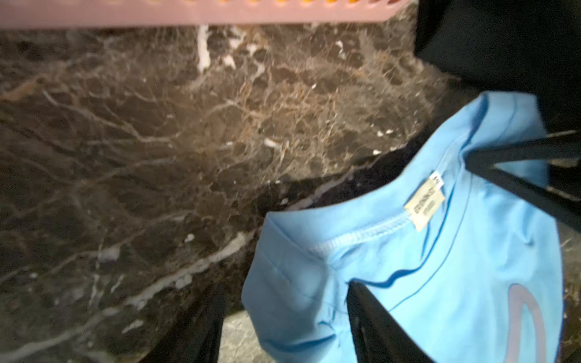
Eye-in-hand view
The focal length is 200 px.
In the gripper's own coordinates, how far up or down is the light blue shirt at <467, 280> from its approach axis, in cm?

The gripper should go 4.4 centimeters down.

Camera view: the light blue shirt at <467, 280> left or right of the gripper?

For the light blue shirt at <467, 280>, it's right.

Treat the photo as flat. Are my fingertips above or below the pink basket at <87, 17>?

In the photo, the fingertips are below the pink basket at <87, 17>.

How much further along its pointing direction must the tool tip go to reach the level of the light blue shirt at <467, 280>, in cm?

Looks like 3.9 centimeters.

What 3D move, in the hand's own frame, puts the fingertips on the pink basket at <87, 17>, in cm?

Shift 8.5 centimeters left, 10.6 centimeters up and 4.4 centimeters forward.

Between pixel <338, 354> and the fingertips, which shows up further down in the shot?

Pixel <338, 354> is further down in the shot.

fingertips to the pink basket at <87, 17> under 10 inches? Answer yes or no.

Yes.

